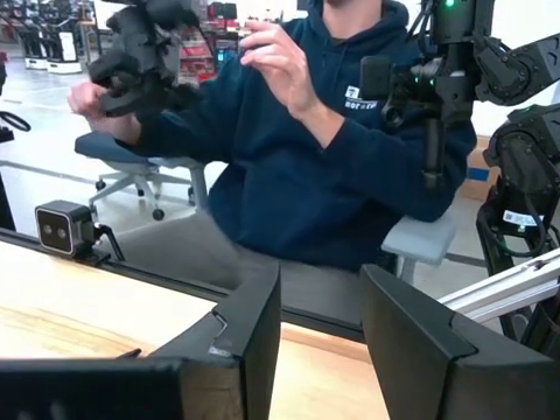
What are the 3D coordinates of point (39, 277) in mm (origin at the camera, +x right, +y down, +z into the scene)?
(-257, 72, 403)

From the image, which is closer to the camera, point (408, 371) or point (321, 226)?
point (408, 371)

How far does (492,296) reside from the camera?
0.812 feet

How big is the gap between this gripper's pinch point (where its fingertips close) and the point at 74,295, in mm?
364

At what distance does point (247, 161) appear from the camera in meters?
0.634

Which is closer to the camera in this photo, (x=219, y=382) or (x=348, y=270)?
(x=219, y=382)

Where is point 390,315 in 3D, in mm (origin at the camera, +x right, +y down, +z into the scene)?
(24, 23, 81)

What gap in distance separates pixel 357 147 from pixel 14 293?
43.0 cm

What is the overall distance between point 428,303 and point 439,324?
0.010 m

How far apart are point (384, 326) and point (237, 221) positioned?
0.562 meters

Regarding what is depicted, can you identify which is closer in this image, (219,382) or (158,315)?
(219,382)

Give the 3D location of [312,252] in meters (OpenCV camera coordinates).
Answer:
(0.051, 0.067, 0.595)

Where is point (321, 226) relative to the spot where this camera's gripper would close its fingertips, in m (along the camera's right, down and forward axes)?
(0.052, 0.006, 0.477)

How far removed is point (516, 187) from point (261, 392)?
0.418m

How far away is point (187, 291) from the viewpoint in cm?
38.8

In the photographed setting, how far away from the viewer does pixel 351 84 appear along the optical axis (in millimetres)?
562

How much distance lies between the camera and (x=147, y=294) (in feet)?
1.280

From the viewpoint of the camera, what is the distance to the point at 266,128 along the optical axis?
23.65 inches

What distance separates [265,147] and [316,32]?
0.192 meters

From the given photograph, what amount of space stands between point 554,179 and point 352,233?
0.280 metres

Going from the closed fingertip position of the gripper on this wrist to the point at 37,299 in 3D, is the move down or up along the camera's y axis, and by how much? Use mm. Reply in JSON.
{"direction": "down", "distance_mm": 70}

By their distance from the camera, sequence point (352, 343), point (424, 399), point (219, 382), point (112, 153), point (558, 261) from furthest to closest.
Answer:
point (112, 153), point (352, 343), point (558, 261), point (424, 399), point (219, 382)

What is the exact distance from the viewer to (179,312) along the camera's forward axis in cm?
37.1

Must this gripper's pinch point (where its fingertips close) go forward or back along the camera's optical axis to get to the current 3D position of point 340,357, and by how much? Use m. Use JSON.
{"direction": "forward", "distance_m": 0.217}

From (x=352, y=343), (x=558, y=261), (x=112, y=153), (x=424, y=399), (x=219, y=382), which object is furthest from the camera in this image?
(x=112, y=153)

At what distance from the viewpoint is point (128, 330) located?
35.2 centimetres

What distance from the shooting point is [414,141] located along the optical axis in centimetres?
52.8
